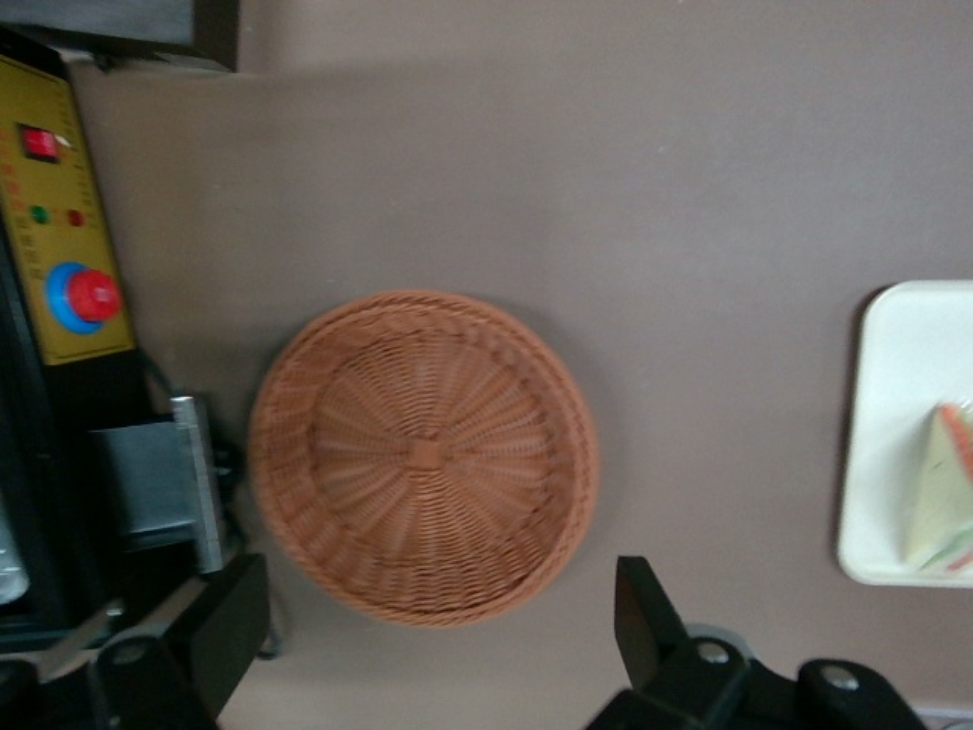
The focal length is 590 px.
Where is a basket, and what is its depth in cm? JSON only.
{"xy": [423, 452], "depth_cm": 52.3}
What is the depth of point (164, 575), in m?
0.531
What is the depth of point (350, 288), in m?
0.520
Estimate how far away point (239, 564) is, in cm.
13.7
